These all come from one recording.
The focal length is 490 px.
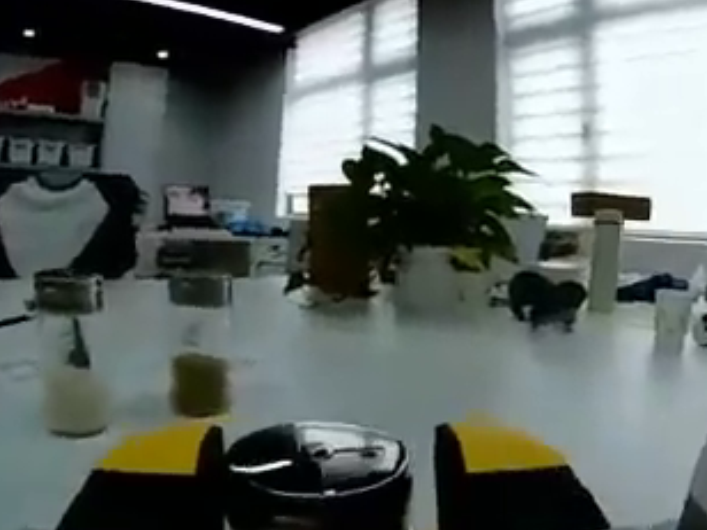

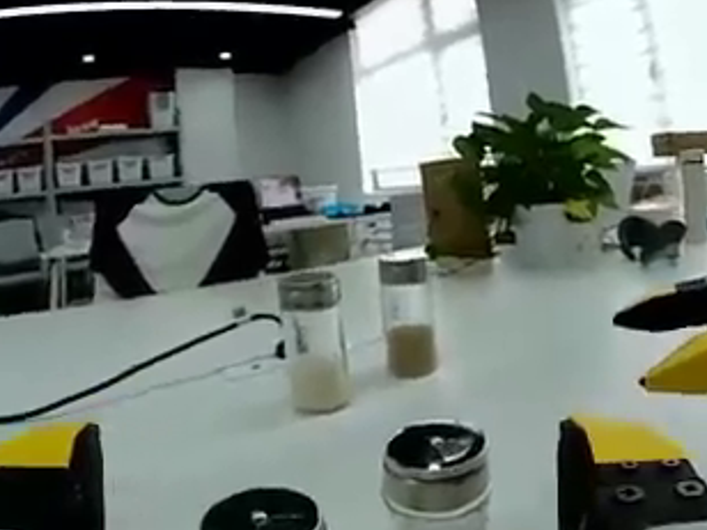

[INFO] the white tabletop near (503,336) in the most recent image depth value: 579 millimetres
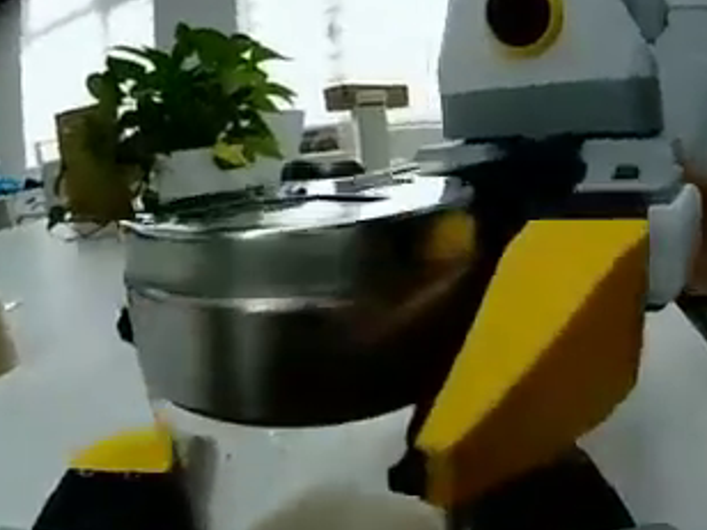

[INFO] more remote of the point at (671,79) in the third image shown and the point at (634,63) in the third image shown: The point at (671,79) in the third image shown
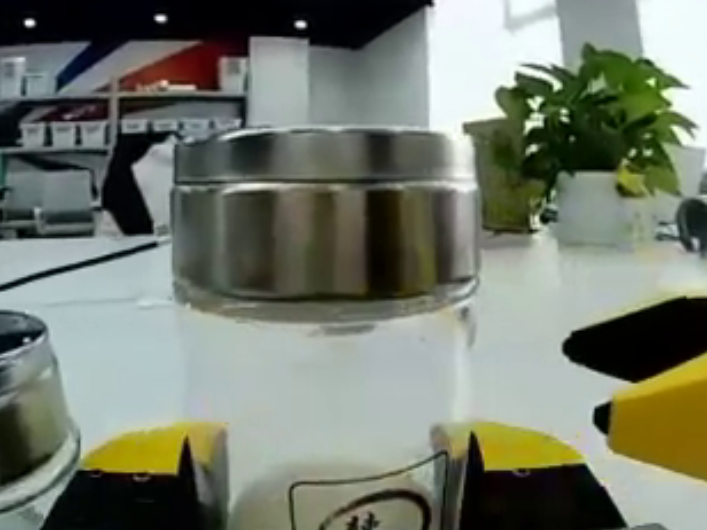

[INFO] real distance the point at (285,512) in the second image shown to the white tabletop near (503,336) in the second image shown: 476 millimetres
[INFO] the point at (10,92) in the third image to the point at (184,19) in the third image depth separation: 789 millimetres
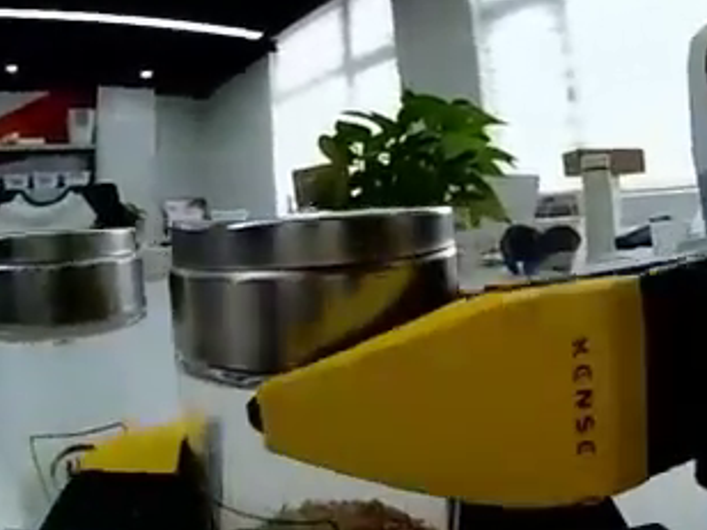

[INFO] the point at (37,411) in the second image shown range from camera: 393 millimetres
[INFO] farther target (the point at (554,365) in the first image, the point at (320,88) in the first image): The point at (320,88) in the first image
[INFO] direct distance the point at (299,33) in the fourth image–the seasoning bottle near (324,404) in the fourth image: 5619 millimetres
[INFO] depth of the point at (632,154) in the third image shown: 110 millimetres
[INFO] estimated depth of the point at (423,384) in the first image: 517 millimetres
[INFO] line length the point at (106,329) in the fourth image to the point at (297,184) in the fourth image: 349 millimetres
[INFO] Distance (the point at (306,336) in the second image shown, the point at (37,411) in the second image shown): 288 millimetres
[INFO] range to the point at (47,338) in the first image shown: 291 millimetres
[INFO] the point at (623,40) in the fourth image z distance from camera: 2148 millimetres
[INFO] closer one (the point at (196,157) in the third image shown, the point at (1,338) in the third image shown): The point at (1,338) in the third image shown
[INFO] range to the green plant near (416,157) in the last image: 865 millimetres
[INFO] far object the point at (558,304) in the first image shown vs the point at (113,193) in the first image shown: The point at (113,193) in the first image shown
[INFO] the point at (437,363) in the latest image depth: 52 millimetres
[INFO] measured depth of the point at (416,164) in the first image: 930 millimetres
